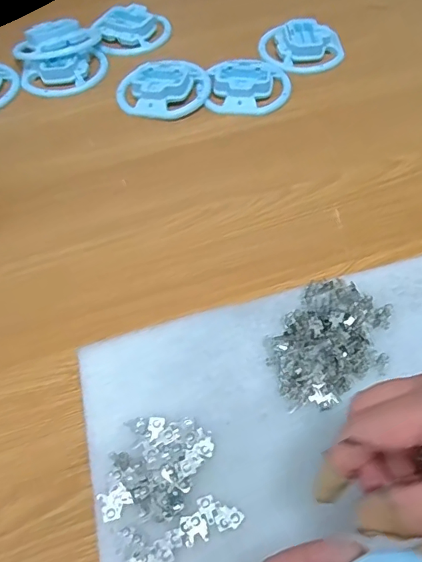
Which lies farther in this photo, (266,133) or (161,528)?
(266,133)

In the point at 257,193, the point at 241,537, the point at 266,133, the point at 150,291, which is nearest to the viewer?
the point at 241,537

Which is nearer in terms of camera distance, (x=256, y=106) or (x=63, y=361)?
(x=63, y=361)

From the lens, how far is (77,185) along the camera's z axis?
0.466 m

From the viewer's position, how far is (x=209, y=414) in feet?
1.041

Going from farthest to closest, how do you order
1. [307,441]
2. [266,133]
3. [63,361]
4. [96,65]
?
[96,65], [266,133], [63,361], [307,441]

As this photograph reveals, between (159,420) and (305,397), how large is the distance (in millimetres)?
100

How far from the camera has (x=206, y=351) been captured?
1.139 ft

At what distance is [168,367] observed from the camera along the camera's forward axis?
1.112 feet

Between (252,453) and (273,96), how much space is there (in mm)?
401

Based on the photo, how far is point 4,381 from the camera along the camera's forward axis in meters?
0.349

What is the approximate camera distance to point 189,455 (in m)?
0.301

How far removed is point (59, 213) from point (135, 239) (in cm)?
7.8

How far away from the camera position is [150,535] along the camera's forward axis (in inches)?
10.85

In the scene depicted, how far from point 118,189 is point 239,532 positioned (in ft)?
1.043

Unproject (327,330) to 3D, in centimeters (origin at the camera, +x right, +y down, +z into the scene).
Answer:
(8.5, 3.6, 34.5)

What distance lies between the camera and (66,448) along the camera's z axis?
321 mm

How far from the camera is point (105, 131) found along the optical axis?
515 millimetres

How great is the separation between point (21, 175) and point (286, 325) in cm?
30.7

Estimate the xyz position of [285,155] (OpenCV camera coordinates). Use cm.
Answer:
(7.5, -12.8, 48.6)

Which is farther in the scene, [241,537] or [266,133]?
[266,133]

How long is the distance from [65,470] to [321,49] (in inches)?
20.85

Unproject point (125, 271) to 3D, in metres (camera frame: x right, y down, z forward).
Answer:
(-0.072, -0.008, 0.403)
